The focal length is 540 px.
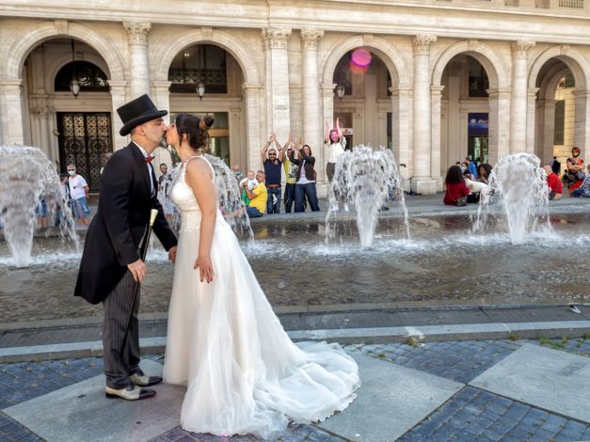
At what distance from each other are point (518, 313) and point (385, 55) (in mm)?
17847

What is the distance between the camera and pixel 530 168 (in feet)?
45.7

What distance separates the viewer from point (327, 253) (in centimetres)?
930

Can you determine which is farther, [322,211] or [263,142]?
[263,142]

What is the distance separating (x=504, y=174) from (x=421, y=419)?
1409 cm

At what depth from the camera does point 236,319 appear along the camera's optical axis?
360 centimetres

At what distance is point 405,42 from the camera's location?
21.6m

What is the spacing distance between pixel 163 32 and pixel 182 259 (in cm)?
1734

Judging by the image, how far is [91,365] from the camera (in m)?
4.40

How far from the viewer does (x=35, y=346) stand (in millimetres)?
4676

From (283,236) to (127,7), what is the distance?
11.4 metres

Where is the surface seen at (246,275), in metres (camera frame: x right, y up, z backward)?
(-0.33, -0.37, -3.68)

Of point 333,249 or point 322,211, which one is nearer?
point 333,249

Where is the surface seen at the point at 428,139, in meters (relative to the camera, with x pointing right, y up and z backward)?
(5.43, 3.31, -22.11)

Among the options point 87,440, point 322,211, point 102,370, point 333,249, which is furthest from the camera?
point 322,211

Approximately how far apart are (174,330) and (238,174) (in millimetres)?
13802

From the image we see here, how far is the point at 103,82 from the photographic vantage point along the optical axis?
23.2 meters

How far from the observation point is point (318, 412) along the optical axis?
3401 mm

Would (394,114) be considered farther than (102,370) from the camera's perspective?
Yes

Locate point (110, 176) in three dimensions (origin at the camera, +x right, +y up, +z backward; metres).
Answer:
(-1.19, 0.29, -3.49)

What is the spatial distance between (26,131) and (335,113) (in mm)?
13643

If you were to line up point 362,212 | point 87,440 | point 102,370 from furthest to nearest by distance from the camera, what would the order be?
1. point 362,212
2. point 102,370
3. point 87,440

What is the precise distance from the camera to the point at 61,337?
4.92m
